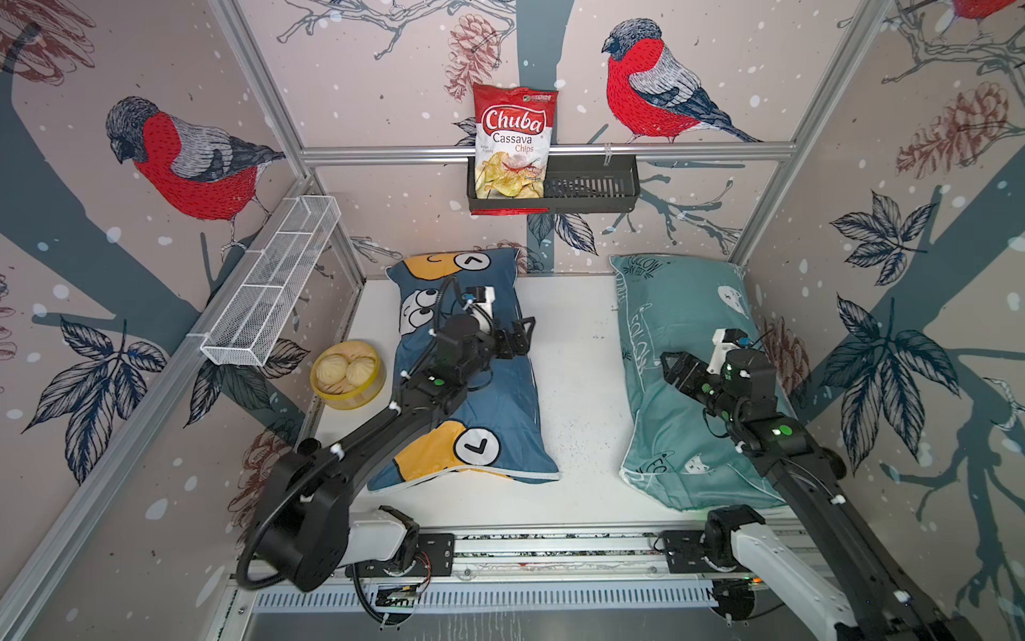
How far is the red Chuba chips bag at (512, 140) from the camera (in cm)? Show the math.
True size ~ 17.8 cm
Edges: (473, 140), (552, 140)
Size in pixels = 552 - 473 = 79 px
Focal length ~ 390 px
Depth = focal length * true size / size in pixels = 390 * 17.8 / 79 = 87.9 cm
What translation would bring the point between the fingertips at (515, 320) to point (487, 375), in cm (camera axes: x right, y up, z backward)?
-5.1, -10.0, 8.9
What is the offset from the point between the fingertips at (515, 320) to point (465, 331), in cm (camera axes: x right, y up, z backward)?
-7.6, -1.2, 19.7
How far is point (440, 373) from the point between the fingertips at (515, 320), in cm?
22.3
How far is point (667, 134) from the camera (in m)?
0.95
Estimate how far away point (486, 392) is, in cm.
72.9
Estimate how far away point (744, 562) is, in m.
0.62
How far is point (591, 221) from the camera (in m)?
1.15
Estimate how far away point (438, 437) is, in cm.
80.6
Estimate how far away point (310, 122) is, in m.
0.91
